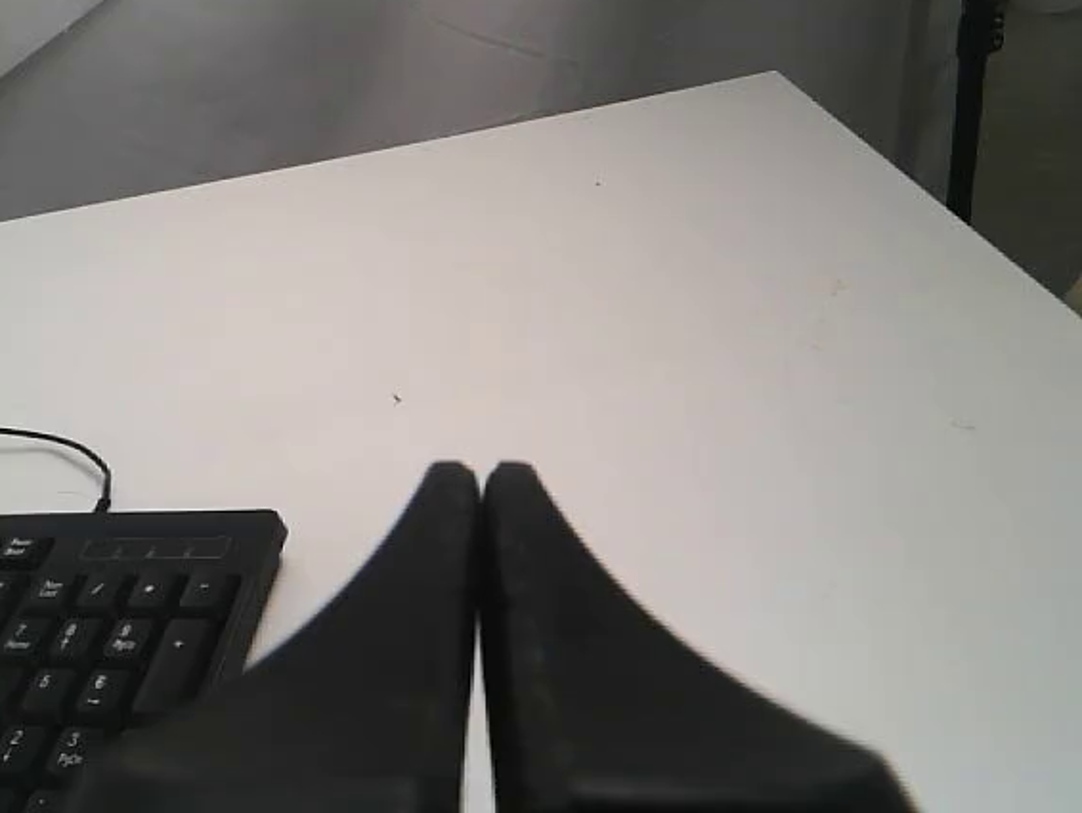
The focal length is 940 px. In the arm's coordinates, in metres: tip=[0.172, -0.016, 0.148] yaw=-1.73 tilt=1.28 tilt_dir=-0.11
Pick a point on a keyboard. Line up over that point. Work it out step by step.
Keyboard: at (52, 630)
Going straight down, the gripper lands: below the picture
Offset right in the picture ≈ -0.170 m
Offset up in the picture ≈ 0.122 m
Picture right, in the arm's axes = (cos(yaw), sin(yaw)) = (cos(-1.73), sin(-1.73)) = (-0.159, -0.987)
Picture up, in the arm's axes = (-sin(yaw), cos(yaw)) = (0.987, -0.159)
Move = offset right × picture right + offset up × picture up = -0.170 × (-0.159, -0.987) + 0.122 × (0.987, -0.159) = (0.147, 0.148) m
Target = tip + move = (0.172, -0.016) + (0.147, 0.148) = (0.319, 0.132) m
Distance to move = √(0.147² + 0.148²) = 0.209 m
Lined up to begin with (within 0.02 m)? 0.209 ≥ 0.02, so no
